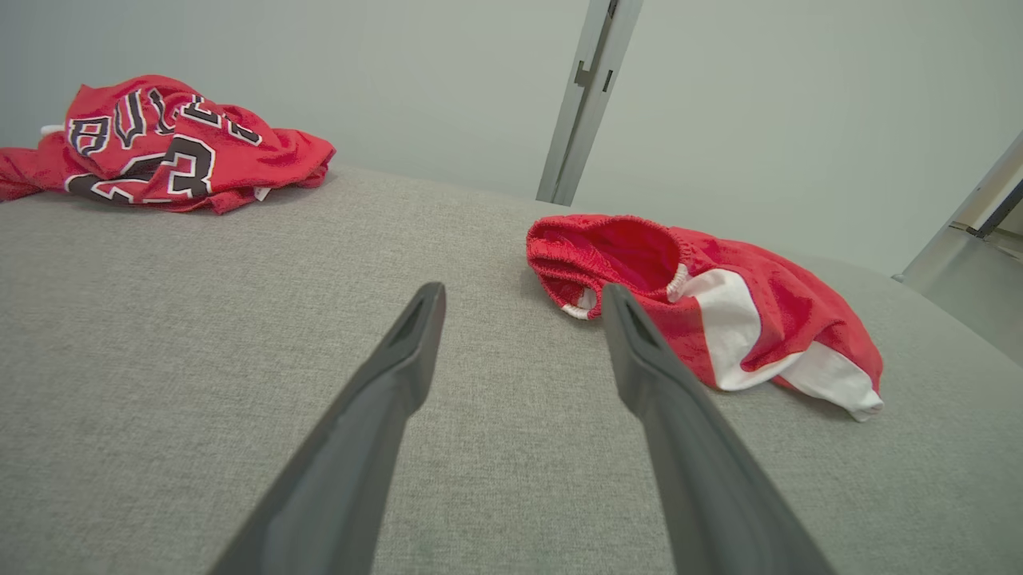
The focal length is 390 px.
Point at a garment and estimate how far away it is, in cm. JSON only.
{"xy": [754, 322], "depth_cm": 23.8}
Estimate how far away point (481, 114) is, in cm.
67.3
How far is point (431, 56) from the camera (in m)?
0.615
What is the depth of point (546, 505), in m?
0.178
